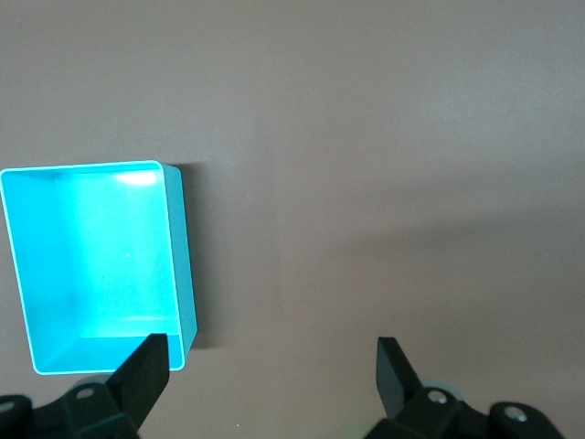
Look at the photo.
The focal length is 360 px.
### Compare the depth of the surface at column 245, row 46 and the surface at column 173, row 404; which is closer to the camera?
the surface at column 245, row 46

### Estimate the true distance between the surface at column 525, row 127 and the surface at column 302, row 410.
0.629 m

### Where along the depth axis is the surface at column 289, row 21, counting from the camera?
0.556 m

